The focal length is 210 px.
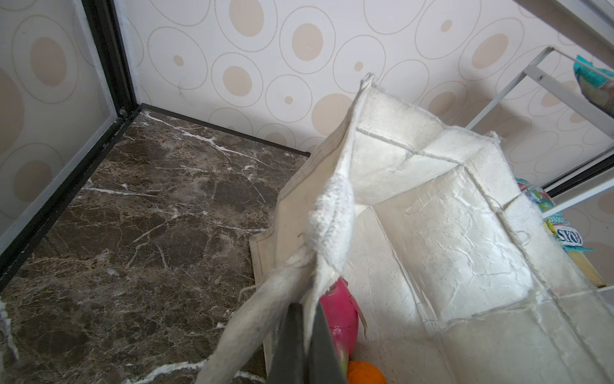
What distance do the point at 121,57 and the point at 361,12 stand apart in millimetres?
441

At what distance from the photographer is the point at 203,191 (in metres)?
0.383

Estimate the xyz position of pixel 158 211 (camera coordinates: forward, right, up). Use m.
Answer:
(0.334, -0.228, -0.027)

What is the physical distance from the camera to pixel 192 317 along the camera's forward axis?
0.275m

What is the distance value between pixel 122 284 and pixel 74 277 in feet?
0.168

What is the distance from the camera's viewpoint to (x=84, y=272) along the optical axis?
0.262 metres

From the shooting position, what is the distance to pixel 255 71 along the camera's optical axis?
43.5cm

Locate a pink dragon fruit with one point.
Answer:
(339,312)

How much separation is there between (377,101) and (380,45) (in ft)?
1.165

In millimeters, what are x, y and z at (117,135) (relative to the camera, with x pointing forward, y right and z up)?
(394, -344, 99)

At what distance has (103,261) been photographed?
275mm

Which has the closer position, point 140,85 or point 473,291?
point 473,291

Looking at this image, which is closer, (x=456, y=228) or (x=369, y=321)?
(x=456, y=228)

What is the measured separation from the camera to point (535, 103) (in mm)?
496

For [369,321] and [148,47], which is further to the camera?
[148,47]

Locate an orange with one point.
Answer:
(365, 373)

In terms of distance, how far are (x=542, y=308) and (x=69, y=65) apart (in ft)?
2.200

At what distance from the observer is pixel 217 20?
37.1 cm

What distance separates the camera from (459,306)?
0.254 metres
